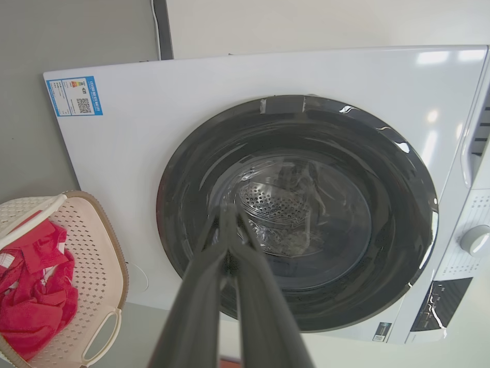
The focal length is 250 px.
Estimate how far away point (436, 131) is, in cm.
40.5
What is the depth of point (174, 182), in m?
0.516
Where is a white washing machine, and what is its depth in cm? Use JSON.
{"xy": [368, 146], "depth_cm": 40.0}
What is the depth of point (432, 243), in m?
0.416
